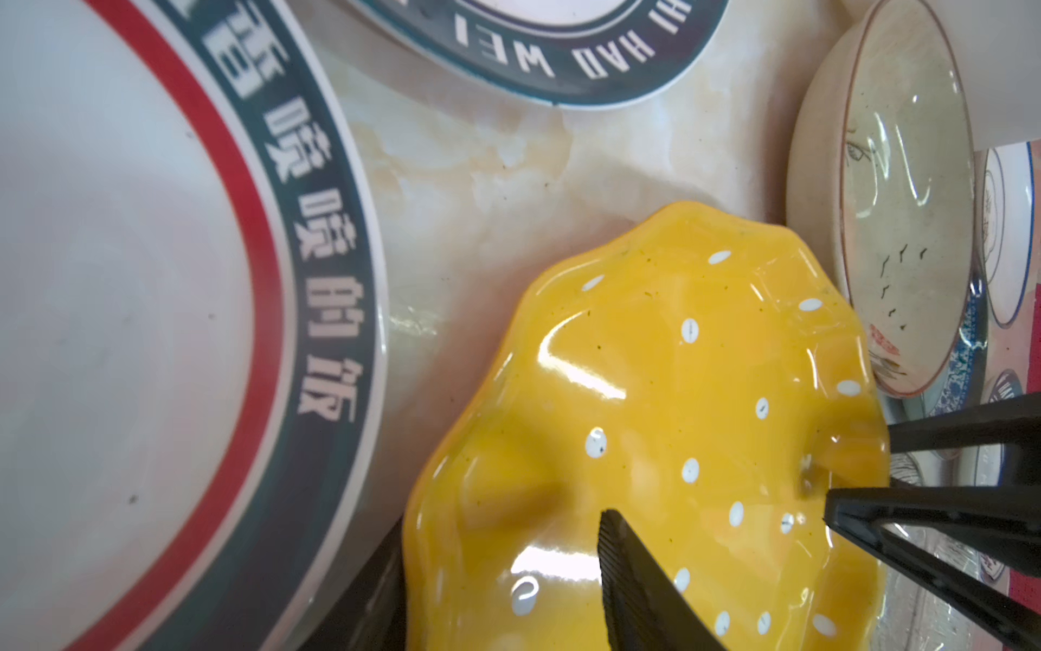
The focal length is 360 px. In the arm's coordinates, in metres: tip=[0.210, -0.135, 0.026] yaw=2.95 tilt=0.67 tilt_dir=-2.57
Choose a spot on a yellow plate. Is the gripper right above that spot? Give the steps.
Yellow plate: at (674, 399)
Where the gripper would land: (511, 522)
Offset right in the picture ~ 0.063 m
Offset up in the picture ~ 0.024 m
Picture right, in the arm's axes = (cos(yaw), sin(yaw)) = (cos(2.95), sin(2.95)) = (-0.982, 0.190)
Picture up, in the arm's axes = (-sin(yaw), cos(yaw)) = (-0.190, -0.982)
Move = offset right * picture right + offset up * picture up = 0.063 * (-0.982, 0.190) + 0.024 * (-0.190, -0.982) = (-0.066, -0.012) m
Target = tip + move = (0.210, -0.135) + (-0.066, -0.012) = (0.144, -0.147) m
Distance to move = sqrt((-0.066)**2 + (-0.012)**2) = 0.067 m
Lined up (within 0.02 m)? 0.067 >= 0.02, so no
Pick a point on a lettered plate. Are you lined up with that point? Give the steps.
Lettered plate: at (193, 288)
Where the gripper would land: (511, 522)
Offset right in the picture ~ -0.065 m
Offset up in the picture ~ 0.058 m
Picture right, in the arm's axes = (cos(yaw), sin(yaw)) = (cos(2.95), sin(2.95)) = (-0.982, 0.190)
Picture up, in the arm's axes = (-sin(yaw), cos(yaw)) = (-0.190, -0.982)
Move = offset right * picture right + offset up * picture up = -0.065 * (-0.982, 0.190) + 0.058 * (-0.190, -0.982) = (0.053, -0.069) m
Target = tip + move = (0.210, -0.135) + (0.053, -0.069) = (0.263, -0.204) m
Distance to move = sqrt(0.053**2 + (-0.069)**2) = 0.087 m
Lined up (within 0.02 m)? 0.087 >= 0.02, so no
